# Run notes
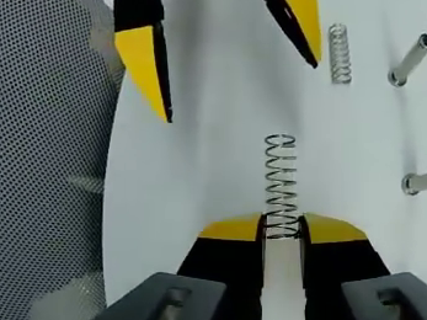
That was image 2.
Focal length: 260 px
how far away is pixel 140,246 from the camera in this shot 19.3 cm
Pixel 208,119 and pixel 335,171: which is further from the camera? pixel 208,119
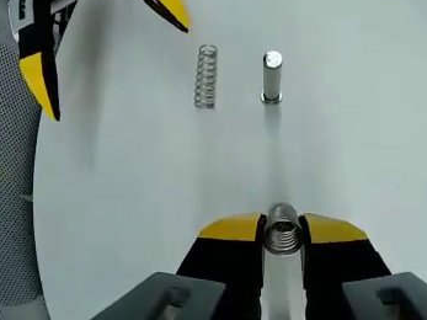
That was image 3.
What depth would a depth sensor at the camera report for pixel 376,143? 17.9 cm
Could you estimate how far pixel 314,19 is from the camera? 21.3 cm
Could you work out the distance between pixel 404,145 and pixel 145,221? 21.7 cm
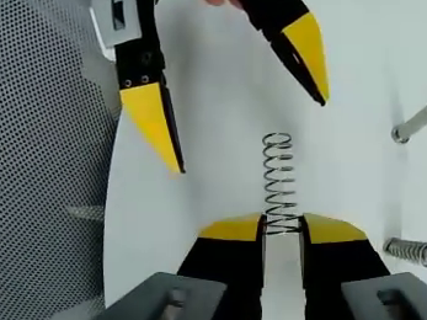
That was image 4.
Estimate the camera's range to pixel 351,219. 17.3 cm
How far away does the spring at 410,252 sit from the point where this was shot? 12.5 cm
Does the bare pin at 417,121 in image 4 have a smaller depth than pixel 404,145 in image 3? yes
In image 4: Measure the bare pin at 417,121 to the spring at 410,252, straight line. 9.4 cm
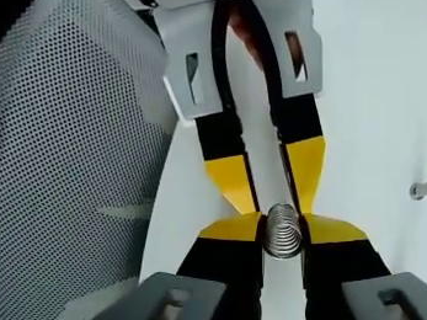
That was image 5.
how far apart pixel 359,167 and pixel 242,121 12.2 cm
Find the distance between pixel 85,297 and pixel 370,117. 35.1 cm
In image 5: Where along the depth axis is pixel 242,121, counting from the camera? 25.4 cm
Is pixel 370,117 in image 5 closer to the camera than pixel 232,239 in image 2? no
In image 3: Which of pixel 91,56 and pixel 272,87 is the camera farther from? pixel 91,56
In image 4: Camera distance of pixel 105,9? 10.7 cm
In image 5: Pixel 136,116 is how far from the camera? 25.2 cm
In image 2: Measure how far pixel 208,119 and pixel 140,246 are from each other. 11.5 cm
